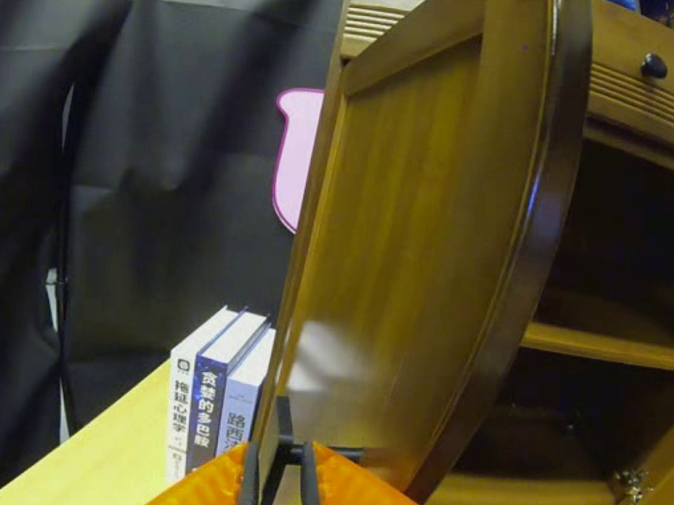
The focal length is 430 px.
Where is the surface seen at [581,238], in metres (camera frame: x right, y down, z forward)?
(0.382, -0.024, 0.583)

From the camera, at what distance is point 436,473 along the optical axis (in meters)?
0.12

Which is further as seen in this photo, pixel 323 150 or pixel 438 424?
pixel 323 150

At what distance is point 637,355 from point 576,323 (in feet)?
0.29

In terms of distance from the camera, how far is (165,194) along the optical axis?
25.27 inches

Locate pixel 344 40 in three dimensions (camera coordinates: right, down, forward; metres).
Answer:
(0.012, -0.196, 0.308)

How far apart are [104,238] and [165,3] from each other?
453 millimetres

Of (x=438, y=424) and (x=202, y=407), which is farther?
(x=202, y=407)

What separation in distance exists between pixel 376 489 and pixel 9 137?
21.72 inches

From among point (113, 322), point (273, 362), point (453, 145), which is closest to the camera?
point (453, 145)

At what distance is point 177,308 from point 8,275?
0.32 metres

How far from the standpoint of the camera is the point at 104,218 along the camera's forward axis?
586mm

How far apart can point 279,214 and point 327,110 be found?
411 mm

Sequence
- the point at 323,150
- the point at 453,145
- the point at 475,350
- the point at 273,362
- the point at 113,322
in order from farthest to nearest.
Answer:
1. the point at 113,322
2. the point at 273,362
3. the point at 323,150
4. the point at 453,145
5. the point at 475,350

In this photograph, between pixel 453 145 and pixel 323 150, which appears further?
pixel 323 150

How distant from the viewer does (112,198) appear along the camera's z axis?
58.2cm

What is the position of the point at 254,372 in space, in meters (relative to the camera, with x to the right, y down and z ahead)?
(-0.084, 0.144, 0.423)

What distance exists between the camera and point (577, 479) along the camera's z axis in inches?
18.90

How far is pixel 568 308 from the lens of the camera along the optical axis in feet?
1.54

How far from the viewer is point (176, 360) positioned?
421mm

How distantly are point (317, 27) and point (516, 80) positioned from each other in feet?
2.23

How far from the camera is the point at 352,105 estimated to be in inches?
11.99

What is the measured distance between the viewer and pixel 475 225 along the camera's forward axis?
0.383 feet
